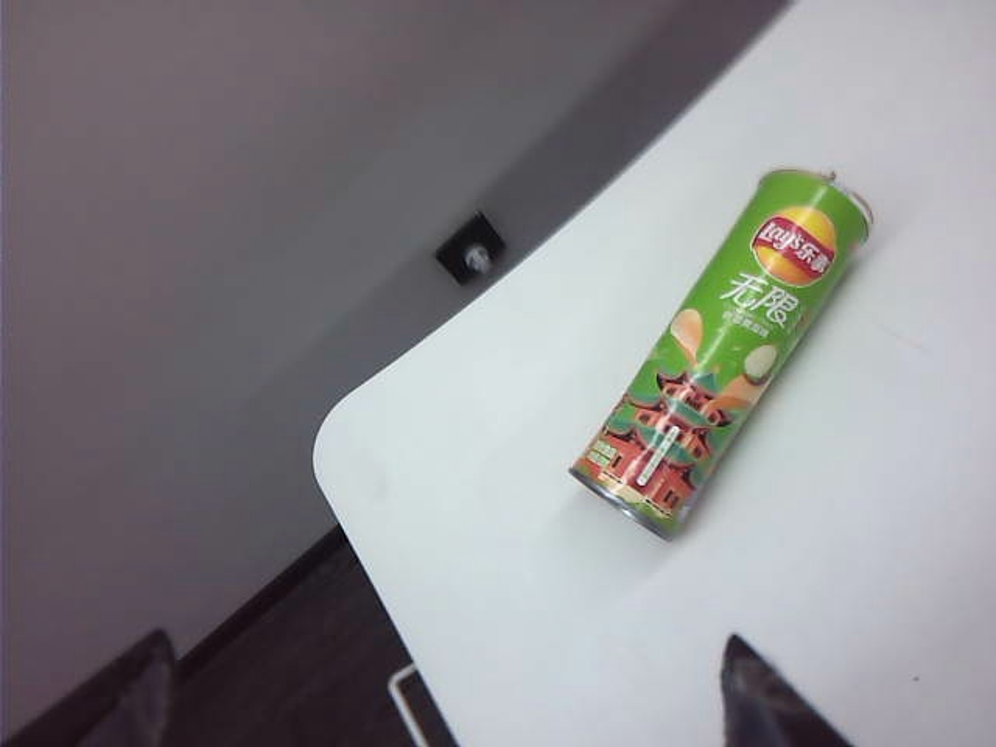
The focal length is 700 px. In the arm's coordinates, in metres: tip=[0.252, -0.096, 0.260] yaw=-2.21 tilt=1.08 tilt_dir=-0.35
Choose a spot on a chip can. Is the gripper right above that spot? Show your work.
Chip can: pixel (755, 299)
Going straight down, the gripper lands at: (795, 743)
Offset right in the image ≈ 0.024 m (measured in the arm's xy plane; from this camera angle, the point appears left of the landing spot)
Offset up in the image ≈ 0.202 m
Image right, in the arm's axes = (cos(yaw), sin(yaw)) = (cos(-2.21), sin(-2.21)) = (-0.597, -0.803)
Image up, in the arm's axes = (-sin(yaw), cos(yaw)) = (0.803, -0.597)
Move = offset right · image right + offset up · image up = 0.024 · (-0.597, -0.803) + 0.202 · (0.803, -0.597) = (0.148, -0.140) m
Goal = tip + move = (0.252, -0.096) + (0.148, -0.140) = (0.400, -0.236) m
Length of the move = √(0.148² + (-0.140)²) = 0.204 m
Lined up (within 0.02 m)? 0.204 ≥ 0.02, so no
